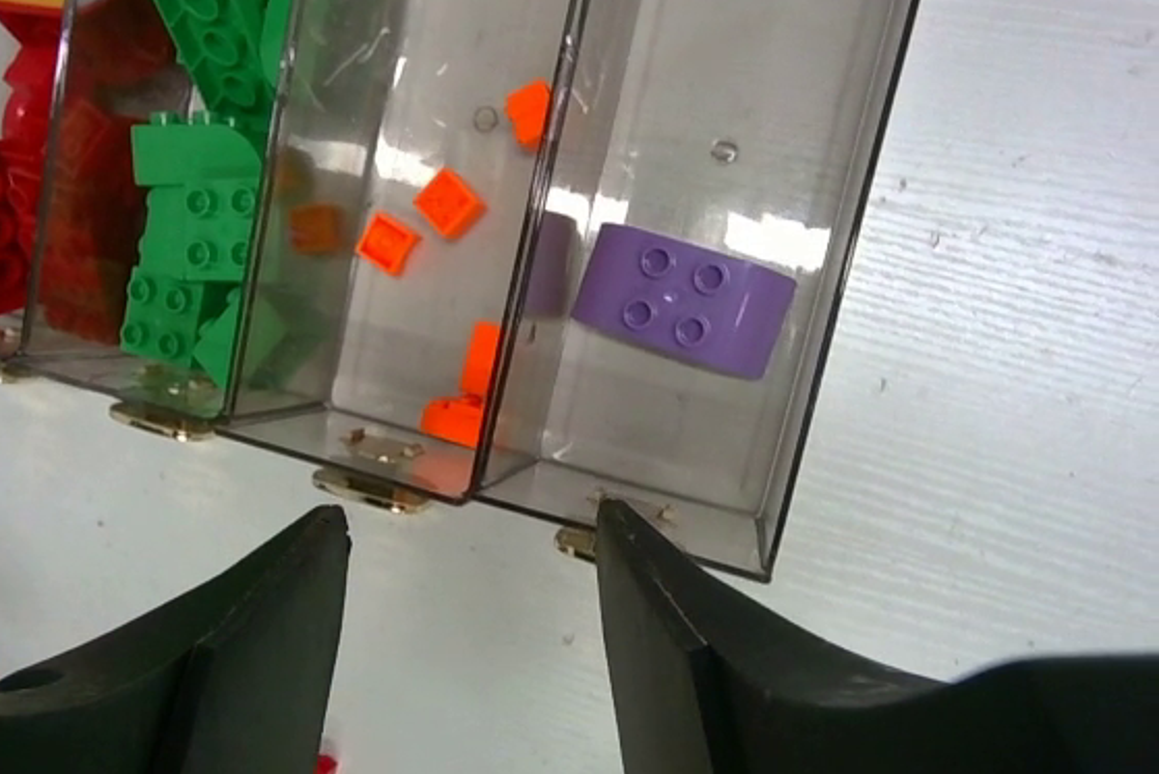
- Determine the length of the purple plastic brick @ (x=683, y=299). Roughly is fine.
- Roughly 6 centimetres
- Can I get the width of the purple plastic brick @ (x=683, y=299)? Roughly is fine.
- Roughly 3 centimetres
- depth of the green bricks @ (x=195, y=181)
Roughly is fine.
- Roughly 26 centimetres
